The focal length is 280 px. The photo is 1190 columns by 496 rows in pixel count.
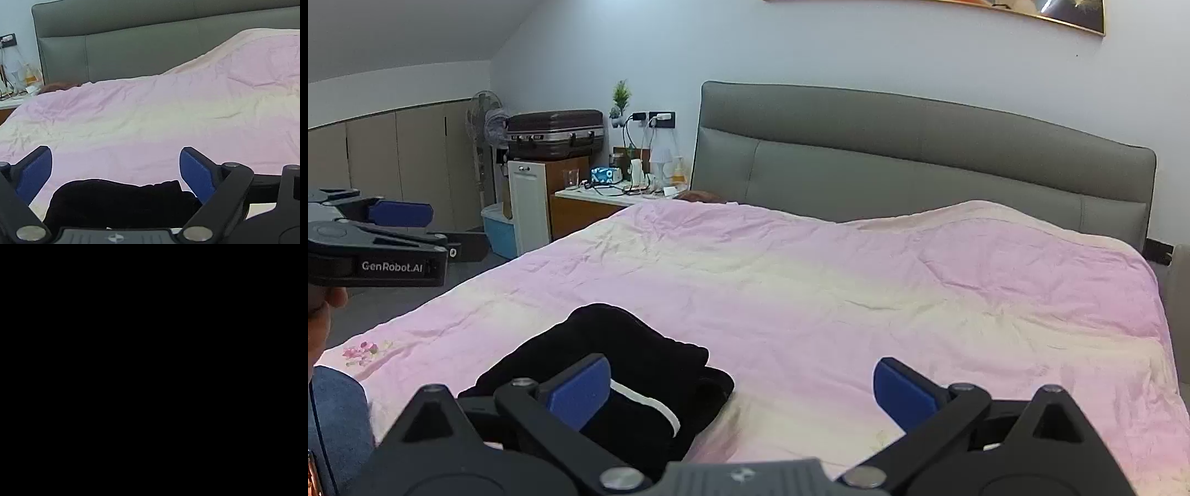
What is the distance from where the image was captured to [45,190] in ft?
2.17

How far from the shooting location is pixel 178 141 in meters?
0.81

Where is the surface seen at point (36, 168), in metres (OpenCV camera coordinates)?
(-0.049, 0.021, 0.116)

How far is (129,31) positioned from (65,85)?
1.487ft

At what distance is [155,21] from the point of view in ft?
4.77

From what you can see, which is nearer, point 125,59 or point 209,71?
point 209,71

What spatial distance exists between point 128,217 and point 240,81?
813mm

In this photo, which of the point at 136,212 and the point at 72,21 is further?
the point at 72,21

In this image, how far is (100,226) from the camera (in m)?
0.47

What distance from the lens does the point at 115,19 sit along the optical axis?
147.0cm

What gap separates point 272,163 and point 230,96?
1.393 feet

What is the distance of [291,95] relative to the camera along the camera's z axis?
0.94m

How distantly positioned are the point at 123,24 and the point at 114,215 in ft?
3.99

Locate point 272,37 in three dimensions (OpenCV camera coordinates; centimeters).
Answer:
(59.8, -38.1, 122.1)

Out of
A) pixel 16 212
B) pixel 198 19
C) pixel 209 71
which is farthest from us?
pixel 198 19

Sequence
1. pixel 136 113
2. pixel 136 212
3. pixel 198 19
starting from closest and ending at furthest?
pixel 136 212 → pixel 136 113 → pixel 198 19

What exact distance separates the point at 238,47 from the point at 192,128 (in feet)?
1.97

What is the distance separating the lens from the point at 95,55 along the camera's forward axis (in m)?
1.49

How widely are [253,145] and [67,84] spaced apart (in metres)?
1.08

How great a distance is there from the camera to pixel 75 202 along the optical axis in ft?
1.65

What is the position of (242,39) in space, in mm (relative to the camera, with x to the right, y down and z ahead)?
(457, -385, 1286)

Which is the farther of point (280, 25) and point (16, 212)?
point (280, 25)

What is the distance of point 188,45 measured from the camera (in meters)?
1.42
